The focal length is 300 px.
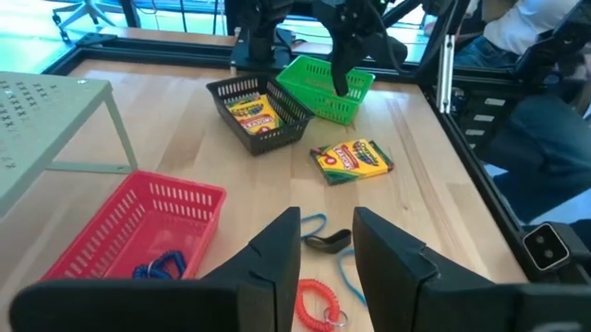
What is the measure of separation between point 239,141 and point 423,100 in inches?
15.63

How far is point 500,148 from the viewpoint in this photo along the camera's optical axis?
83.6 centimetres

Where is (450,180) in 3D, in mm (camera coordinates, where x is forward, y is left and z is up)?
(456, -233, -17)

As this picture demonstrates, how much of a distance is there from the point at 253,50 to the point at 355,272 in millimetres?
477

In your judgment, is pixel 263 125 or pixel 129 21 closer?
pixel 263 125

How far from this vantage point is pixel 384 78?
662mm

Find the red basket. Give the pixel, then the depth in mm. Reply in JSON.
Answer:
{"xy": [149, 226], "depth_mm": 350}

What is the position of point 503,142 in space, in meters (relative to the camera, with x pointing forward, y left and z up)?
(0.834, -0.578, 0.075)

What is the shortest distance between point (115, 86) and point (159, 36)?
0.720 feet

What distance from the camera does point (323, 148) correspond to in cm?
46.5

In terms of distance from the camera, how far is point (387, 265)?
0.074 m

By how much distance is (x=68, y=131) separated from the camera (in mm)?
262

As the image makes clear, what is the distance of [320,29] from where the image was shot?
83.4cm

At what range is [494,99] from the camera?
2.217ft

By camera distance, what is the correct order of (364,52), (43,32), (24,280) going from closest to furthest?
(24,280), (364,52), (43,32)

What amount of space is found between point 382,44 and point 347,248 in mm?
280

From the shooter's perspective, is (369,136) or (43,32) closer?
(369,136)

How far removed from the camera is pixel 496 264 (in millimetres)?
359
